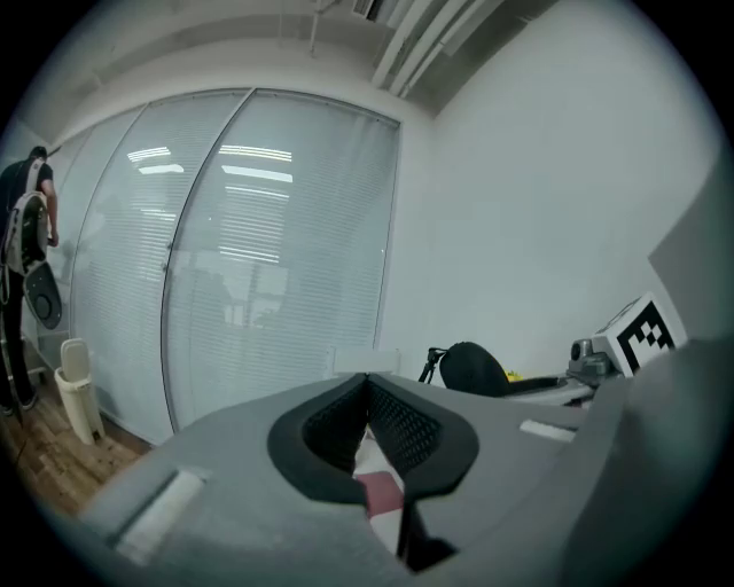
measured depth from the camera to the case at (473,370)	0.128 m
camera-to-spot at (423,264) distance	0.935 m
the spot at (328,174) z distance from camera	0.811 m
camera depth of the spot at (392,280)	0.875 m
